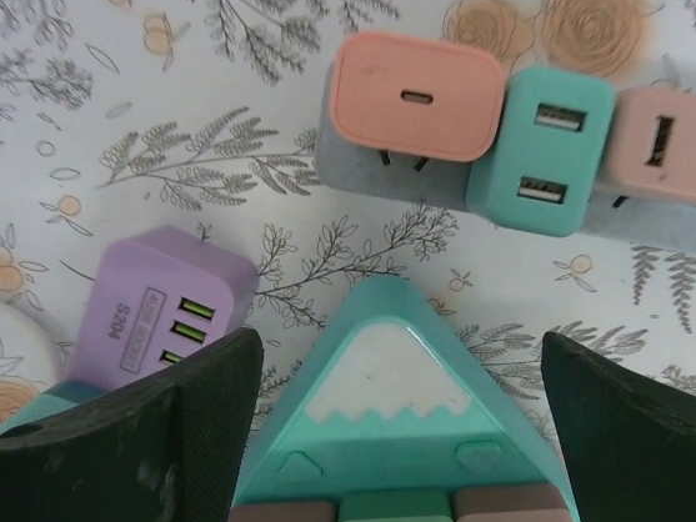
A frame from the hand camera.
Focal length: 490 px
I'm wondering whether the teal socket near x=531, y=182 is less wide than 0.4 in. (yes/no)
no
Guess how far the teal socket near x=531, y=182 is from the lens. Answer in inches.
roughly 4.9 in
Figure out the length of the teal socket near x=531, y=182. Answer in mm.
roughly 40 mm
